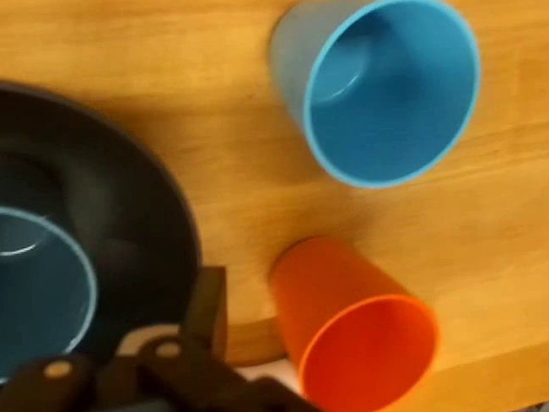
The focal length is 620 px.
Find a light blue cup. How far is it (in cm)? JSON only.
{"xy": [374, 59], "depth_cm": 31.6}
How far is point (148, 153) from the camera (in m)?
0.24
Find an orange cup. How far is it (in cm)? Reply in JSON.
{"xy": [329, 308], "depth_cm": 29.7}
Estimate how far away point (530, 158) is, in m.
0.39
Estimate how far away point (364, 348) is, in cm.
35.9
